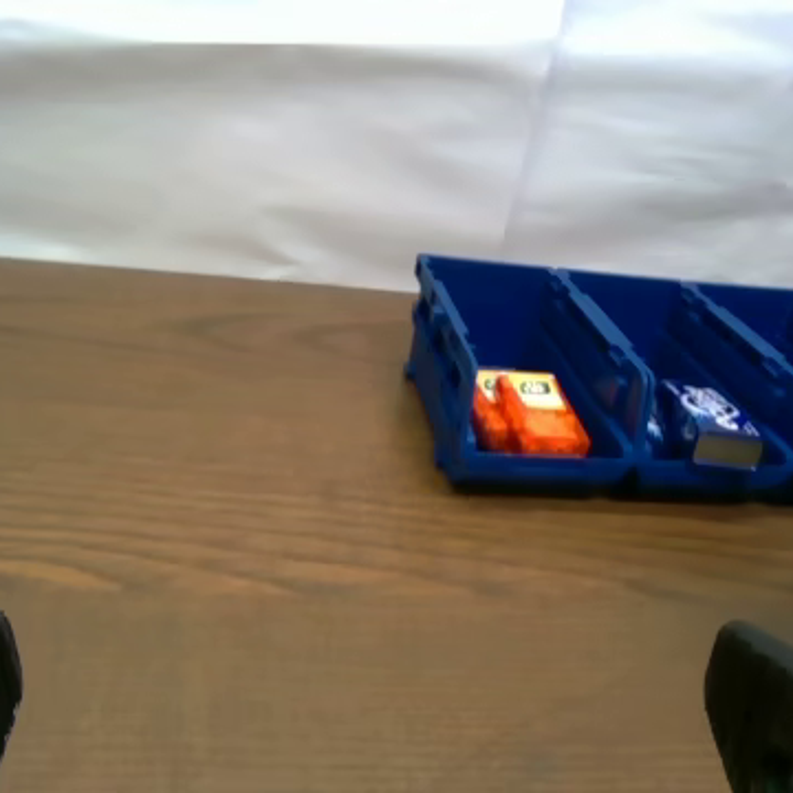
The orange box at <542, 421> is at a depth of 38.7 centimeters.
The approach-axis offset between the TCP and the blue packet at <708, 432> is 26.9 centimeters.
